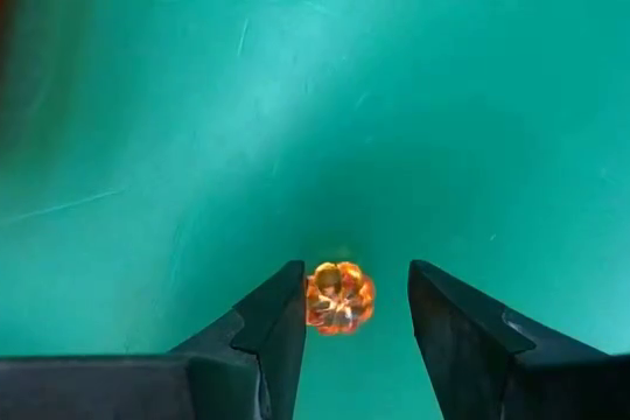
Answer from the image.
Q: how much do i slide the jaws over and up or down so they're lined up on the orange pumpkin trinket seen at <340, 296>
Measure in cm.
A: left 0.5, down 0.5
Q: Estimate how far from the lens the orange pumpkin trinket seen at <340, 296> is. Measure in cm. Leave out the unit.
A: 11.0
